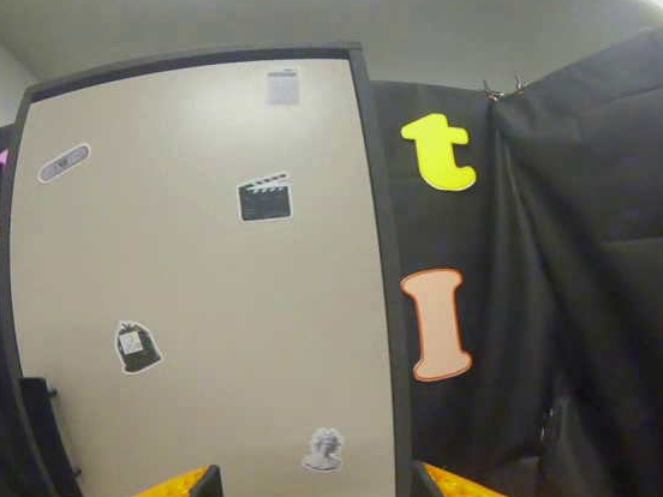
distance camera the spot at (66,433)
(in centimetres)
29.4

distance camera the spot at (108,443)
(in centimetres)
30.3

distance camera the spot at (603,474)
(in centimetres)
66.9

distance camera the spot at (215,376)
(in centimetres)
33.9

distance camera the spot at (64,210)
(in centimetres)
33.5

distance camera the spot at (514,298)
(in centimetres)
112.0

